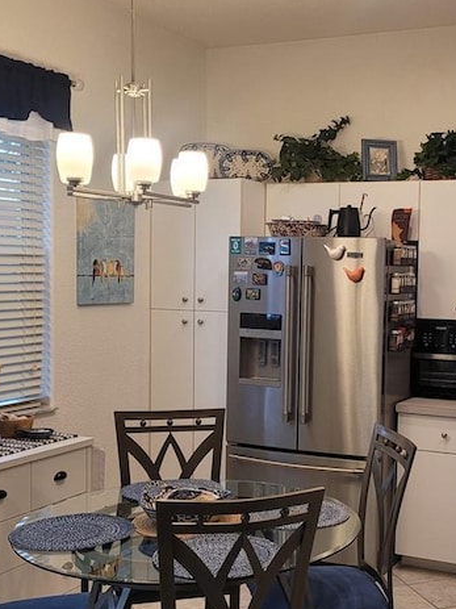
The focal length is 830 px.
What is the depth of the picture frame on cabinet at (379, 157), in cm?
471.1
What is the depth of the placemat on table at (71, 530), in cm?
248.8
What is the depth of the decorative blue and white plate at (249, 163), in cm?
475.8
